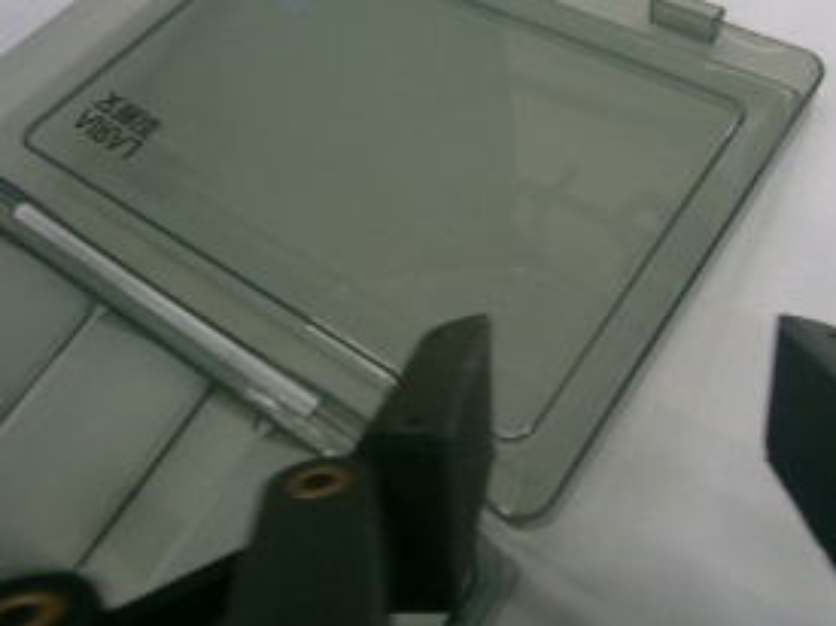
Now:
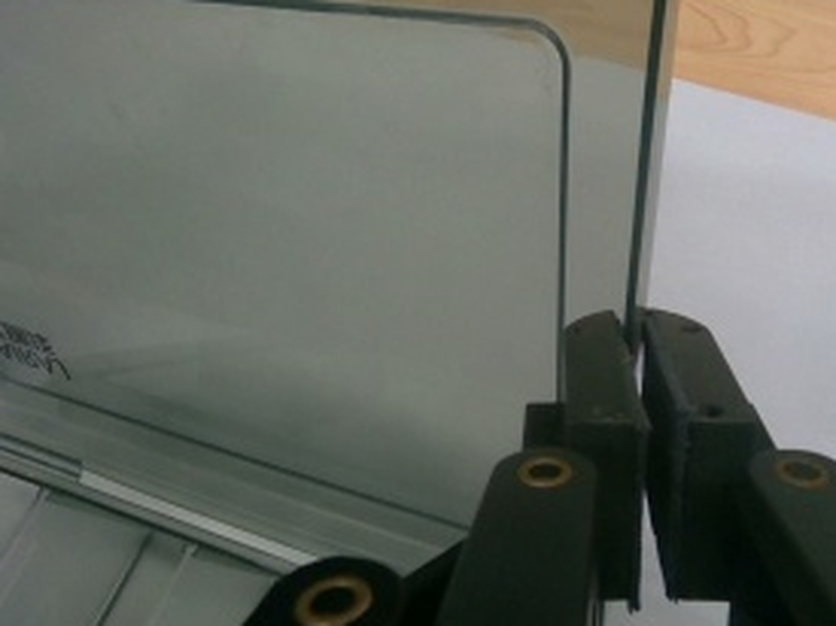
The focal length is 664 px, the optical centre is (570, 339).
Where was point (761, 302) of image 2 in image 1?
[805, 159]
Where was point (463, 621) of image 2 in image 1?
on the gripper
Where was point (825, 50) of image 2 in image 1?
out of view
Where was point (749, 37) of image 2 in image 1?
out of view
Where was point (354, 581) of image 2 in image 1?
on the gripper
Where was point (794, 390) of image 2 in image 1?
out of view
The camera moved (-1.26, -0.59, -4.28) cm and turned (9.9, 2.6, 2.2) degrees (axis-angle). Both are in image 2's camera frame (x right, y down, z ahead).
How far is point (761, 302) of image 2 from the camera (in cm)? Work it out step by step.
Match in image 1: (805, 159)
Lens distortion: small
Without the rotation = (805, 159) rotated by (-9.9, -2.6, -2.2) degrees = (760, 272)
Shift in y = 272 − 302 = -30 px
Pixels from centre = 272 − 339 = -67 px
Depth = (focal length × move down − pixels from centre × move ahead) ÷ shift = (664 × (-0.59) − (-67) × (-4.28)) ÷ (-30) = (-391.76 − 286.76) ÷ (-30) = -678.52 ÷ (-30) = 22.6 cm
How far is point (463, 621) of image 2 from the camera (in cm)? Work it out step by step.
Match in image 1: it moves with the camera, so can't triangulate
Depth ≈ 5.2 cm
